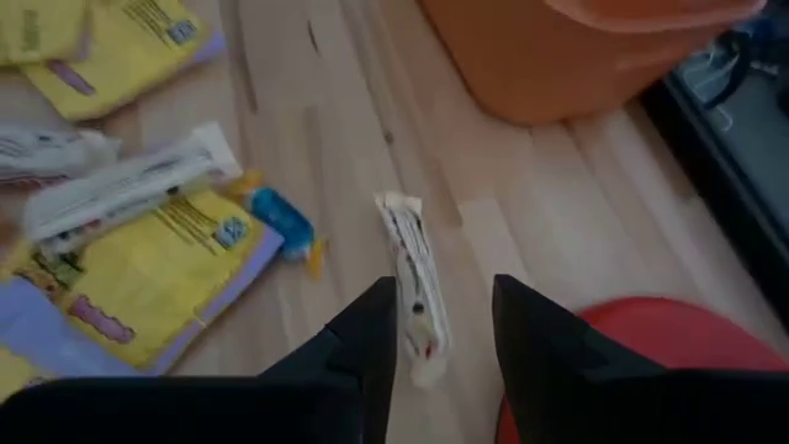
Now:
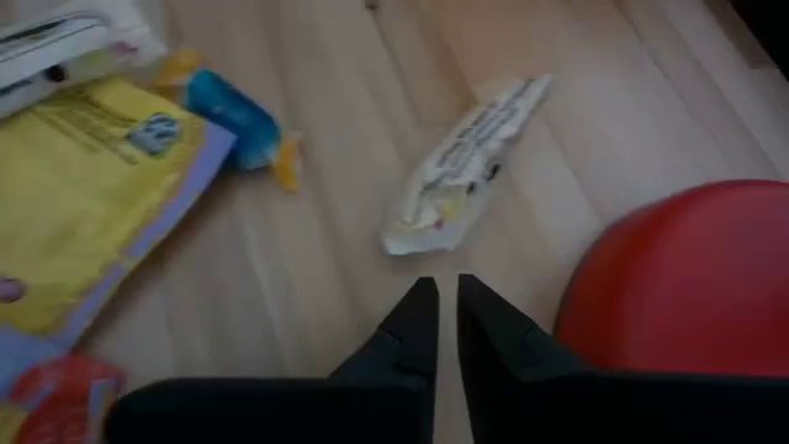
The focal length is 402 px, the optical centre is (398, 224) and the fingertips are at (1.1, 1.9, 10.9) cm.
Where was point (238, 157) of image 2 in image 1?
[283, 252]
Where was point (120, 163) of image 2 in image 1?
[206, 253]
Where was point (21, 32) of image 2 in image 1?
[158, 165]
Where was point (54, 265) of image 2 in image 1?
[153, 320]
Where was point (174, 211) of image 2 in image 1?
[235, 289]
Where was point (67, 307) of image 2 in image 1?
[157, 351]
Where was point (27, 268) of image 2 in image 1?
[136, 321]
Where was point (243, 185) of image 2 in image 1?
[284, 271]
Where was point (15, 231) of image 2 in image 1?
[133, 295]
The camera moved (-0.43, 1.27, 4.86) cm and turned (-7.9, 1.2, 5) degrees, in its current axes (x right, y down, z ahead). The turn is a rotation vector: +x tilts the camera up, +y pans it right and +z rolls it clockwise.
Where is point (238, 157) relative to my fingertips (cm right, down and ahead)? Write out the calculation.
Same point in image 1: (283, 252)
Lens distortion: small
Corrected for the turn = (283, 252) rotated by (7.9, -1.2, -5) degrees = (275, 207)
Disparity in y = 207 - 157 = 50 px
Pixels from centre = 207 - 224 = -17 px
Depth = (focal length · move down - pixels from centre · move ahead) / disparity = (402 · 1.27 - (-17) · 4.86) / 50 = (510.54 - (-82.62)) / 50 = 593.16 / 50 = 11.9 cm
Right of the camera = (x - centre x) · depth / focal length = (238 - 398) · 11.9 / 402 = -4.7 cm
Down from the camera = (y - centre y) · depth / focal length = (157 - 224) · 11.9 / 402 = -2.0 cm
Offset = (right, down, depth) - fingertips = (-4.7, -2.0, 11.9) - (1.1, 1.9, 10.9) = (-5.8, -3.9, 1.0) cm
Between the fingers? no
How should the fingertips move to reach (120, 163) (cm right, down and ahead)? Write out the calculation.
Same point in image 1: (206, 253)
Lens distortion: small
Corrected for the turn = (206, 253) rotated by (7.9, -1.2, -5) degrees = (197, 215)
Disparity in x = 197 - 120 = 77 px
Pixels from centre = 197 - 398 = -201 px
Depth = (focal length · move right - pixels from centre · move ahead) / disparity = (402 · (-0.43) - (-201) · 4.86) / 77 = (-172.86 - (-976.86)) / 77 = 804 / 77 = 10.4 cm
Right of the camera = (x - centre x) · depth / focal length = (120 - 398) · 10.4 / 402 = -7.2 cm
Down from the camera = (y - centre y) · depth / focal length = (163 - 224) · 10.4 / 402 = -1.6 cm
Offset = (right, down, depth) - fingertips = (-7.2, -1.6, 10.4) - (1.1, 1.9, 10.9) = (-8.3, -3.5, -0.5) cm
Between the fingers? no
